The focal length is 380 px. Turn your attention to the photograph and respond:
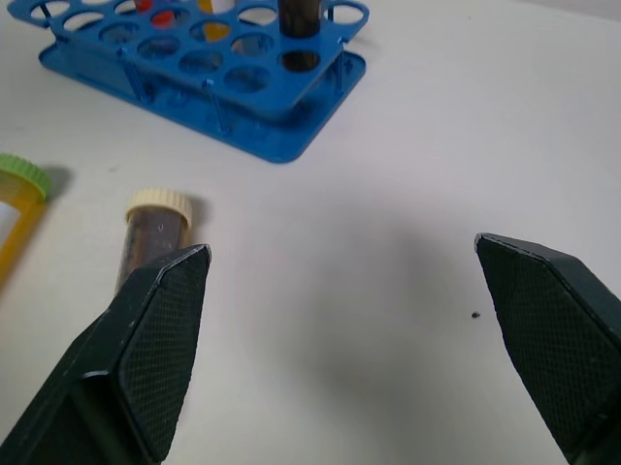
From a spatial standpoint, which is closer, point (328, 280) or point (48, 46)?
point (328, 280)

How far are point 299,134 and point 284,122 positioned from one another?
0.62 inches

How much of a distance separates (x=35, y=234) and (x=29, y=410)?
0.699ft

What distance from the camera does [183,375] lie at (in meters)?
0.079

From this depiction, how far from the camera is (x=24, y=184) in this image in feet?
0.721

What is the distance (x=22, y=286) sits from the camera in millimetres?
207

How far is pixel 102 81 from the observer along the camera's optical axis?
0.294m

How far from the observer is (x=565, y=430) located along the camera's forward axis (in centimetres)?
6.7

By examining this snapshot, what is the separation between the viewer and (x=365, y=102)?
0.293m

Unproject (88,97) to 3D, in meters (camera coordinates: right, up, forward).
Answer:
(-0.172, 0.105, 0.304)

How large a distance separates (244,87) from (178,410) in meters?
0.210

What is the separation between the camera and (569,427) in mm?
66

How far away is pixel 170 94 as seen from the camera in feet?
0.946

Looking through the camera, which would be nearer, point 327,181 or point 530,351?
point 530,351

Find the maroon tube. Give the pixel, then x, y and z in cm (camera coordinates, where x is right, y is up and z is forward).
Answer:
[155, 228], at (-7.7, 0.0, 19.8)

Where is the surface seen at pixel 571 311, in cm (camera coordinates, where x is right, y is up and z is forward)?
(4.7, -1.5, 6.6)

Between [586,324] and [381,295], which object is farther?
[381,295]

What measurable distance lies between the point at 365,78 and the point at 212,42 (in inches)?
4.81
